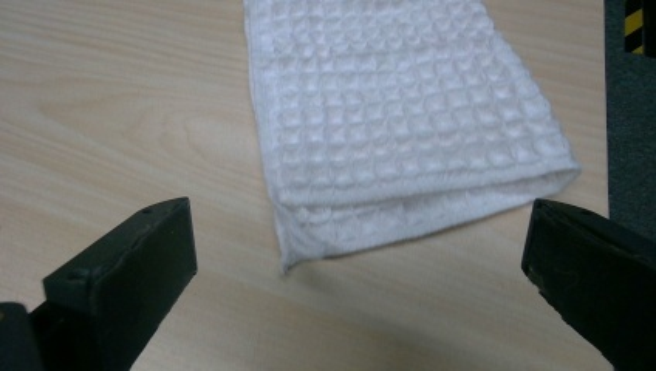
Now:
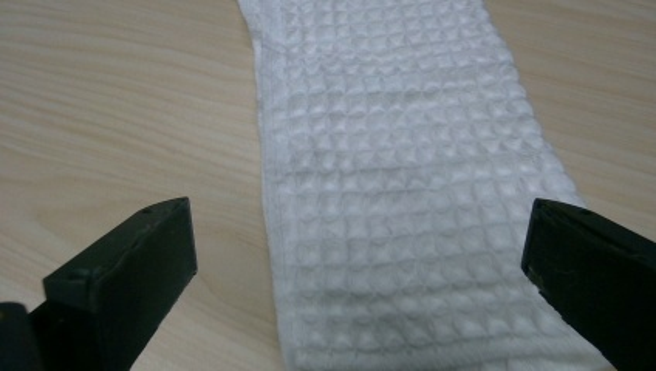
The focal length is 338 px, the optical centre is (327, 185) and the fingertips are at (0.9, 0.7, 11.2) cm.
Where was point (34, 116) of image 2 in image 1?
[36, 32]
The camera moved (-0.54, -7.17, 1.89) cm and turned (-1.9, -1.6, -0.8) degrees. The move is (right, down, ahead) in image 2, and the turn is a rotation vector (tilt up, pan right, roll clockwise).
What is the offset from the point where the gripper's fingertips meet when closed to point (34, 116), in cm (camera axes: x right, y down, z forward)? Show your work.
Same point in image 1: (36, 32)
Lens distortion: small
With the camera's turn undone = (36, 32) rotated by (1.9, 1.6, 0.8) degrees = (50, 18)
Parallax in y = 18 - 116 = -98 px
Pixels from centre = 18 - 185 = -167 px
Depth = (focal length * move down - pixels from centre * move ahead) / parallax = (338 * (-7.17) - (-167) * 1.89) / (-98) = (-2423.46 - (-315.63)) / (-98) = -2107.83 / (-98) = 21.5 cm
Right of the camera ≈ -18.9 cm
Down from the camera ≈ -4.4 cm
Offset = (right, down, depth) - fingertips = (-18.9, -4.4, 21.5) - (0.9, 0.7, 11.2) = (-19.8, -5.1, 10.3) cm
Between the fingers? no
